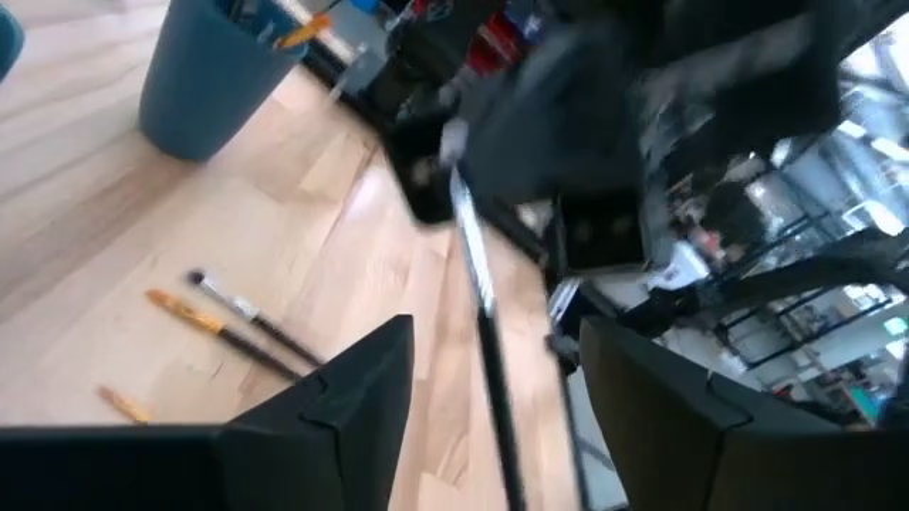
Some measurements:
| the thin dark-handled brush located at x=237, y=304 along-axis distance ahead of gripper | 18cm |
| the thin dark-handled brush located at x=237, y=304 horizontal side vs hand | left |
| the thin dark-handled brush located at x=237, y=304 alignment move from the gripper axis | left 16cm / down 8cm |
